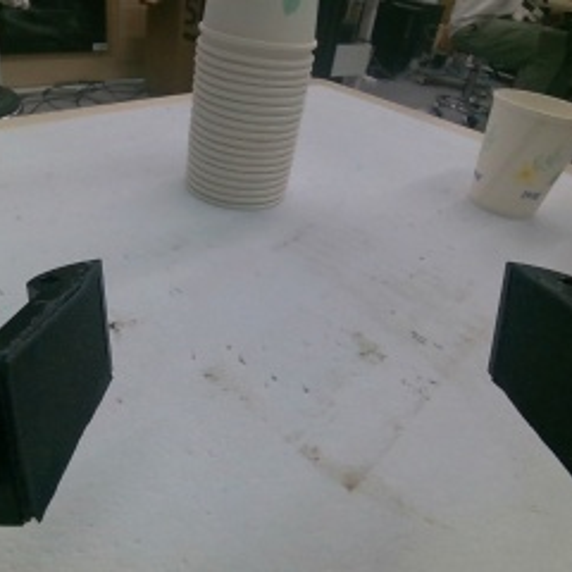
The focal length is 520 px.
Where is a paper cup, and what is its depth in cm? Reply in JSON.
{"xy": [539, 125], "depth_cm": 35.3}
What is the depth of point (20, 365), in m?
0.070
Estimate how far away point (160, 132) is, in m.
0.439
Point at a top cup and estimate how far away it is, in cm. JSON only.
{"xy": [284, 25], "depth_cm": 28.4}
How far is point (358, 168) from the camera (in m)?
0.437
